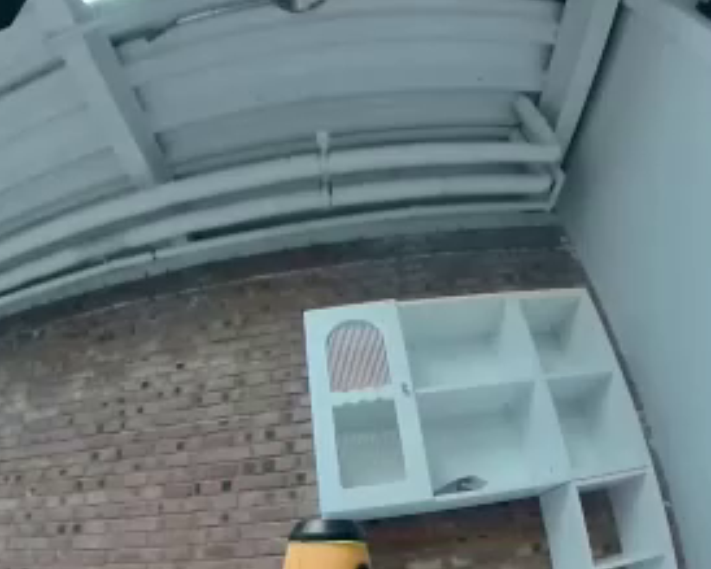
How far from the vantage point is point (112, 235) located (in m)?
1.707

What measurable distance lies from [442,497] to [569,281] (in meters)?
1.316

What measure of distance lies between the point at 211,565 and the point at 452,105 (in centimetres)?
222.3

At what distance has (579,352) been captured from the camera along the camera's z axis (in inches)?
52.48

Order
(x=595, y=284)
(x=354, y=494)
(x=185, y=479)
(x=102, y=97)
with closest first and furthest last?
(x=354, y=494) → (x=185, y=479) → (x=102, y=97) → (x=595, y=284)

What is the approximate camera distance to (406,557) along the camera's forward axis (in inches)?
41.28

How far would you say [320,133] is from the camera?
1.607m

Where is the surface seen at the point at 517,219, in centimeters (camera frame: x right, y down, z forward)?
(82.9, -36.4, 206.7)

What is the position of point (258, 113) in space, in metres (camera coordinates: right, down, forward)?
(-0.428, -0.803, 1.846)

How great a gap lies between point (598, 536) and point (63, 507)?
2.057 m

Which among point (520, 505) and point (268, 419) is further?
point (268, 419)

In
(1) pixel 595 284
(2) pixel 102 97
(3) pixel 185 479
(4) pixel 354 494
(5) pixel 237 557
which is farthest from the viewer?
(1) pixel 595 284

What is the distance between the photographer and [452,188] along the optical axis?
176.5 cm

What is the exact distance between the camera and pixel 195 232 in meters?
1.834

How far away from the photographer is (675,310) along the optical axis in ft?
4.009

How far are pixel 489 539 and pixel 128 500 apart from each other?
1345mm

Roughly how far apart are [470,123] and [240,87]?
108.6 cm

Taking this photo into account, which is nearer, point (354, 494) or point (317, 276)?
point (354, 494)

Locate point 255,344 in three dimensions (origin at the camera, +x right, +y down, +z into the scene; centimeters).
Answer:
(-41.7, 23.6, 161.0)

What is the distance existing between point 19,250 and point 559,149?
2.423 m

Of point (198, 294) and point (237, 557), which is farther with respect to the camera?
point (198, 294)

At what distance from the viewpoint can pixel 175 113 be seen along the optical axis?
174.2cm

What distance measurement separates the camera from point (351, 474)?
0.951 m
